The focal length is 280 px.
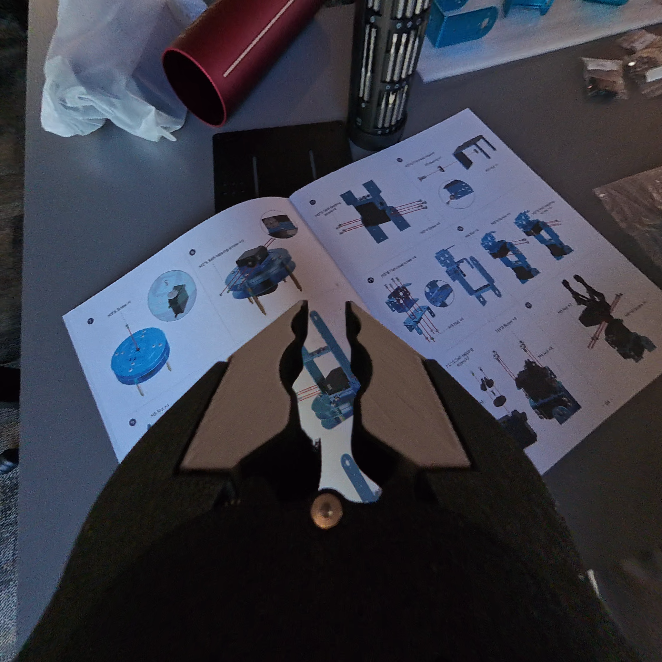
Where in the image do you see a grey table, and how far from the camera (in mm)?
(107, 200), 250 mm

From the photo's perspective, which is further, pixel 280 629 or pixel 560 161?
pixel 560 161

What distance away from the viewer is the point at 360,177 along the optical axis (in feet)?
0.834

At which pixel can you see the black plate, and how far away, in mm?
(279, 161), 263 mm

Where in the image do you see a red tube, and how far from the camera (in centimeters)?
(229,61), 23.6 centimeters

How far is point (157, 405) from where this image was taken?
197mm

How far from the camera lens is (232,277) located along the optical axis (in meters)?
0.208

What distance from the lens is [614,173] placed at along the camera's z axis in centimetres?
25.9

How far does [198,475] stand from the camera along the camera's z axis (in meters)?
0.061

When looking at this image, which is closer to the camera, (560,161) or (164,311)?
(164,311)

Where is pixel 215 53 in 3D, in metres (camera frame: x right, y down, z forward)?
(-0.095, -0.228, 0.228)

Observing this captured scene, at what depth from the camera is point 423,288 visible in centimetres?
22.3

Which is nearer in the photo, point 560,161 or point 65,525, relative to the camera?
point 65,525

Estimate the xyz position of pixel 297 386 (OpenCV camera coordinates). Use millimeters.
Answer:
(-22, 37, 187)

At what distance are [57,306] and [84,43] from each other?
8.28 inches

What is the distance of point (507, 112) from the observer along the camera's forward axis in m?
0.281

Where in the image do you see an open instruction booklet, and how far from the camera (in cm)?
(229,286), 20.7 cm

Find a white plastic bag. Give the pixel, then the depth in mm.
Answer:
[103, 71], 221 mm

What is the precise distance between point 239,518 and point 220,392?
39mm

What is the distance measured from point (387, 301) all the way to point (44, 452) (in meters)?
0.267

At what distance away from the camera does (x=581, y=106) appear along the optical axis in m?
0.284

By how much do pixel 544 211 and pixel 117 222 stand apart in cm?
37.9
